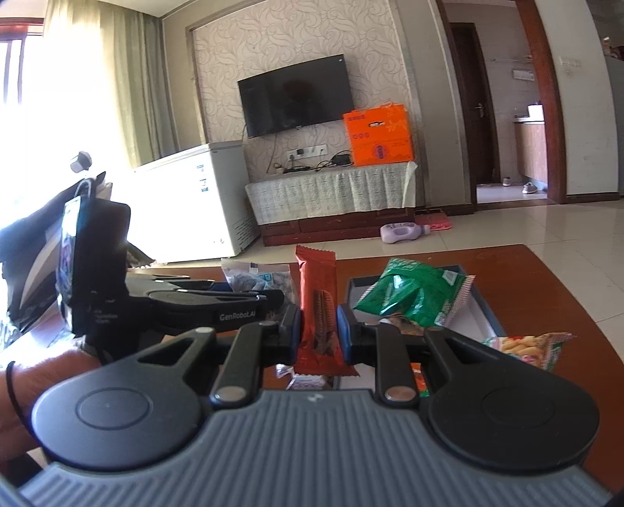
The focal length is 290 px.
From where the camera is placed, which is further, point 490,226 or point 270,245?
point 270,245

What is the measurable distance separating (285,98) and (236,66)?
0.662 meters

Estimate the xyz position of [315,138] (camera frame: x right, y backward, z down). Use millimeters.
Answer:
(-15, -2345, -870)

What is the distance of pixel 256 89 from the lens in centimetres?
221.9

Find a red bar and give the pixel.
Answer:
(318, 307)

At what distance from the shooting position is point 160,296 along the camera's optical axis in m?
0.161

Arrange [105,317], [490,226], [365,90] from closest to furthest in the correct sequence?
[105,317] < [490,226] < [365,90]

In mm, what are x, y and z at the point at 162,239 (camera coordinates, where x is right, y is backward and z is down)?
(-1371, -2294, -8)

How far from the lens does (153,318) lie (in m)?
0.152

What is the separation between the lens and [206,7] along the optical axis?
80.58 inches

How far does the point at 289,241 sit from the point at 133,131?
1.810 metres

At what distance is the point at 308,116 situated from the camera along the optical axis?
221.9 cm

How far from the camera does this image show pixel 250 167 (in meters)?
2.568

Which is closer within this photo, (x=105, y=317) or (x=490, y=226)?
(x=105, y=317)

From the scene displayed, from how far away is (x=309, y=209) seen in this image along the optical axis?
2.123 m

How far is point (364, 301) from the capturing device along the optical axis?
0.351 meters

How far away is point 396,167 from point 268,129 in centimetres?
117.3

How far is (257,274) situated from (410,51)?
234.9cm
